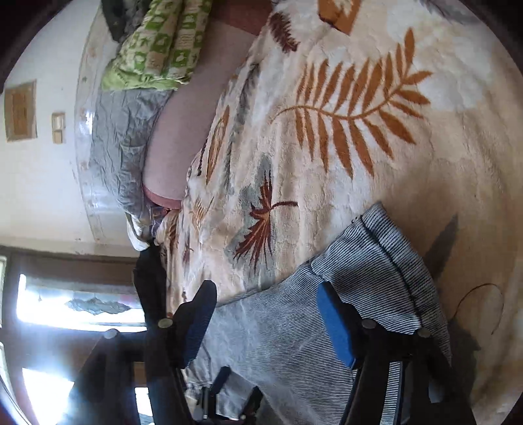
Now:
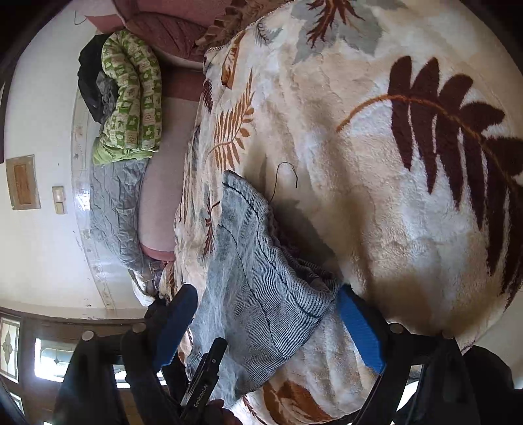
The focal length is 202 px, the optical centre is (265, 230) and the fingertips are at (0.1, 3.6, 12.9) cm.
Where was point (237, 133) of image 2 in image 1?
[372, 115]
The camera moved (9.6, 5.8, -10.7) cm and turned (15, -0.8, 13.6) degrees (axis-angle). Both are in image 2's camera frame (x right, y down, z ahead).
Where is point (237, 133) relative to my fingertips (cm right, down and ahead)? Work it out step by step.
Same point in image 1: (372, 115)
Lens distortion: too large to triangulate
Estimated depth: about 23.7 cm
Right of the camera: about -3.5 cm
Down from the camera: about -12.5 cm
Offset = (right, down, depth) - fingertips = (-3.5, -12.5, 23.7) - (0.1, 3.6, 12.9) = (-3.6, -16.1, 10.8) cm
If I closed now, would that point be between the fingertips? no
